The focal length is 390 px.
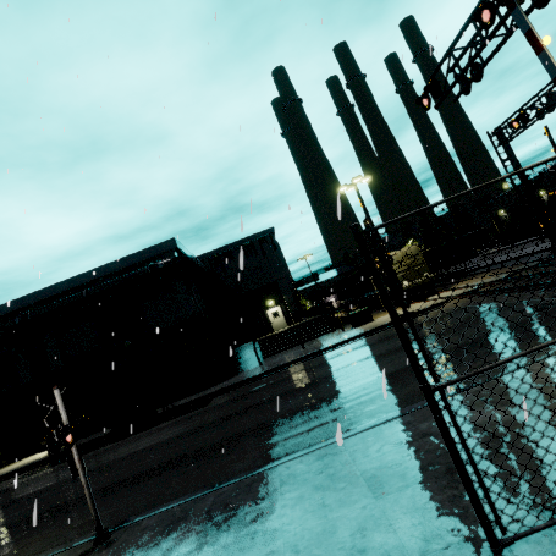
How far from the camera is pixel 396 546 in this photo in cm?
405

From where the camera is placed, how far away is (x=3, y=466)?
26.0m

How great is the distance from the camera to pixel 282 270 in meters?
58.3

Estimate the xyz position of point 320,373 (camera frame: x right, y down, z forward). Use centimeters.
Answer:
(177, 411, 1708)

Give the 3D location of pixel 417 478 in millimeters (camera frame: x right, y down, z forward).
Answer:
(1765, 2576, 5197)

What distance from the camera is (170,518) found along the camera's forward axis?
268 inches

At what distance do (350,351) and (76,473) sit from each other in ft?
49.2

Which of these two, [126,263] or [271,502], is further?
[126,263]

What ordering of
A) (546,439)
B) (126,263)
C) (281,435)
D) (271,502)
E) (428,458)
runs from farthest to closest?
(126,263) > (281,435) > (271,502) > (428,458) > (546,439)

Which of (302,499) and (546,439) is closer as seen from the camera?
(546,439)

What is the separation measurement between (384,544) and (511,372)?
4.98 metres

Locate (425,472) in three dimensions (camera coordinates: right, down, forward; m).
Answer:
(1.90, 2.53, 5.27)

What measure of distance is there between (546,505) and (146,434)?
18.1 metres

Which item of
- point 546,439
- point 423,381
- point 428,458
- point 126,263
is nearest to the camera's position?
point 423,381

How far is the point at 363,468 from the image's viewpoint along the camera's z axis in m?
6.02

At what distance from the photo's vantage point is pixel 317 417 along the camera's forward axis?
35.0 ft

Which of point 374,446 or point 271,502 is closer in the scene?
point 271,502

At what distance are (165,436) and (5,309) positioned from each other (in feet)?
60.6

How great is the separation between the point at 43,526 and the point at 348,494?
9384 mm

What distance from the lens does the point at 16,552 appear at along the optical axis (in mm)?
8848

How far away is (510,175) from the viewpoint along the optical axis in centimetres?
394

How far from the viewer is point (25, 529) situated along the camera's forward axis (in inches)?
411

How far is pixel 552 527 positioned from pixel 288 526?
294cm
